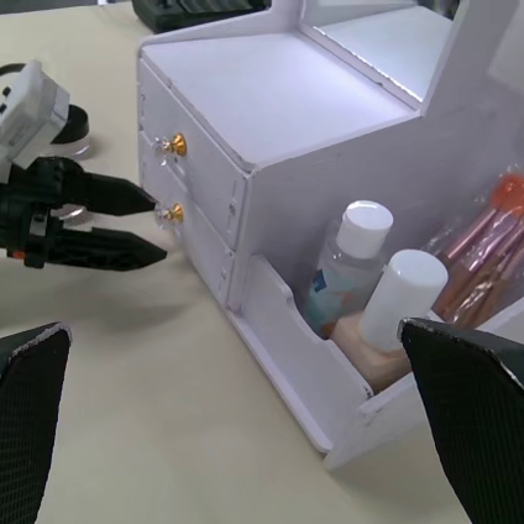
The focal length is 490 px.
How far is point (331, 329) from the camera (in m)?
0.269
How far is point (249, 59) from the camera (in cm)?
33.1
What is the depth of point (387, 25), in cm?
37.7
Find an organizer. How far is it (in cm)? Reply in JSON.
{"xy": [298, 129], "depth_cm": 26.9}
